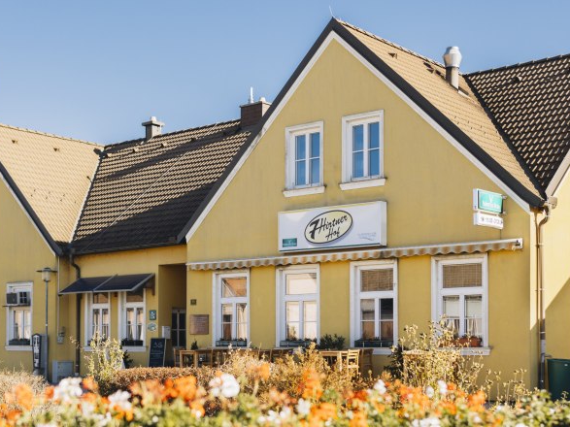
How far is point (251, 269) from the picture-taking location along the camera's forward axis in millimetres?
22380

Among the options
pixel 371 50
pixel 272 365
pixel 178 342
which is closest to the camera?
pixel 272 365

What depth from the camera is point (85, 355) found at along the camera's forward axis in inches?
1023

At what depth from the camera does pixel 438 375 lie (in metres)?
15.2

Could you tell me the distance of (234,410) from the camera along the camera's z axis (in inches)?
326

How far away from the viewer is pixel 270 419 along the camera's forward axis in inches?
312

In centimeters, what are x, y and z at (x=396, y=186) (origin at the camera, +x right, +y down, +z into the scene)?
(212, -51, 2002)

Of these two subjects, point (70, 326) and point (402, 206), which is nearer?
point (402, 206)

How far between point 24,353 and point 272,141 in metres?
9.88

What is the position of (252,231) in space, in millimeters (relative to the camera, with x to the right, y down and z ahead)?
(-682, 383, 22334)

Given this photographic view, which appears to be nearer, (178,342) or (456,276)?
(456,276)

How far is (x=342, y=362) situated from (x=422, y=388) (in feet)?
18.2

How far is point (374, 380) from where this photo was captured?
18.1 m

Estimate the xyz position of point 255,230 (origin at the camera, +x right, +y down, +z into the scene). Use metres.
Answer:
(-0.62, 0.36, 22.27)

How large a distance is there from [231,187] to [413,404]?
1428cm

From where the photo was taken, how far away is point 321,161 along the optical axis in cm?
2118

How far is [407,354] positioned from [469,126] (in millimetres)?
4666

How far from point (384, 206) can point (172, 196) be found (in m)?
7.81

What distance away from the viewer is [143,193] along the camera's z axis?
27443 millimetres

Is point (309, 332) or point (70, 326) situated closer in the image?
point (309, 332)

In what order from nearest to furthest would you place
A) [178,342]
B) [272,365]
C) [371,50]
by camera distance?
[272,365]
[371,50]
[178,342]

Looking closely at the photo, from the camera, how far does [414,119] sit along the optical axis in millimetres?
19852

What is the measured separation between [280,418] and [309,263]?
1336 centimetres
